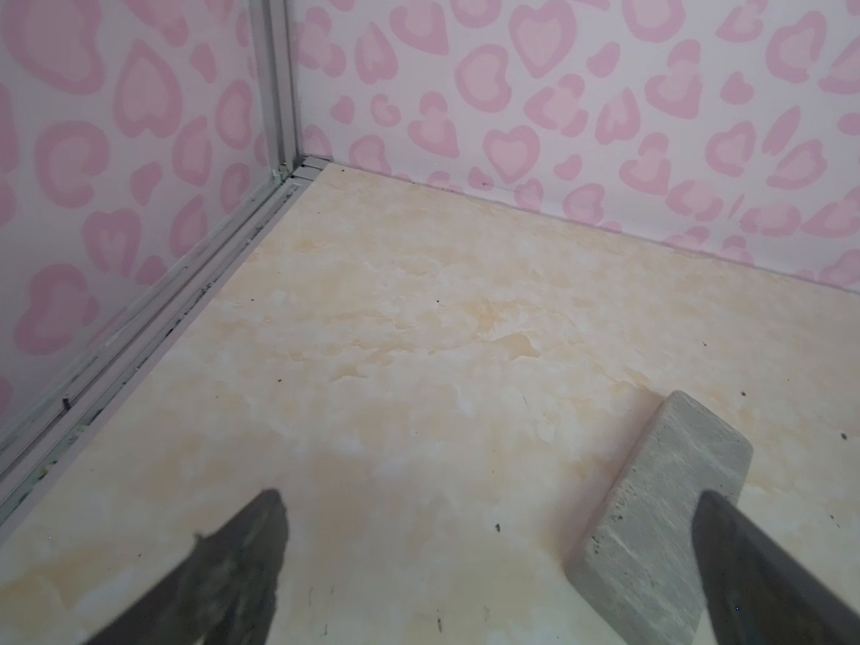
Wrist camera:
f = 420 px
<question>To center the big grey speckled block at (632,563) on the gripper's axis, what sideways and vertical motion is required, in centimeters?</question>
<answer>It's 8.5 cm to the right and 15.4 cm down.</answer>
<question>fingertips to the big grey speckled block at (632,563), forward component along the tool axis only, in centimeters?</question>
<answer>8.1 cm or so.</answer>
